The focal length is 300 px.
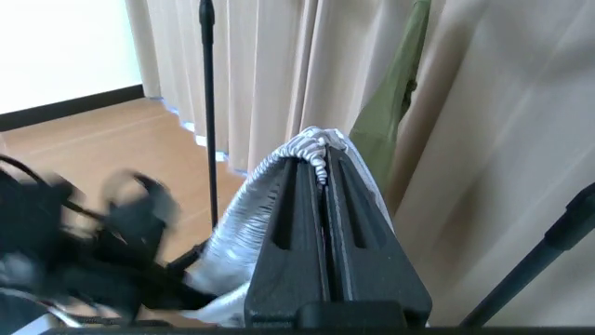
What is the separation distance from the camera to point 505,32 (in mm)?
438

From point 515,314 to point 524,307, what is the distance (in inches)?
1.54

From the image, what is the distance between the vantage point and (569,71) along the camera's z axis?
41.6cm

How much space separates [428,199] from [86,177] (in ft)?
4.38

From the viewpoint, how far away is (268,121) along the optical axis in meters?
0.85

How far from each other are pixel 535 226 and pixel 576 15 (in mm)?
352

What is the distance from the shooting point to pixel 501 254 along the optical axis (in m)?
0.62

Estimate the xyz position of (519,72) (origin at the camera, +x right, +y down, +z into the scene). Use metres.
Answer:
(0.333, -0.146, 0.451)

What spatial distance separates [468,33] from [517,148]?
0.21 meters

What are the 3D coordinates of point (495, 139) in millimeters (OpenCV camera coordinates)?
(342, -52, 519)

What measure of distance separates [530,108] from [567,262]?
0.30 meters

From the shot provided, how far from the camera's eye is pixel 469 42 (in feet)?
1.57

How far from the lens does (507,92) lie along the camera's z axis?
47.5 centimetres

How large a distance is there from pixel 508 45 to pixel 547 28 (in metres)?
0.05

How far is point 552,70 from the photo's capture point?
427 millimetres

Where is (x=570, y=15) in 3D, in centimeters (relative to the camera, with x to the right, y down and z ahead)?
(35.3, -20.0, 39.0)

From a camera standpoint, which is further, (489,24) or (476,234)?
(476,234)

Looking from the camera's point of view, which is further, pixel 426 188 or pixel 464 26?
pixel 426 188

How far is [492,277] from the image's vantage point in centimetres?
66.3

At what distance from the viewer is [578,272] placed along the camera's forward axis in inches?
21.21

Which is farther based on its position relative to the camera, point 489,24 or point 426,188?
point 426,188
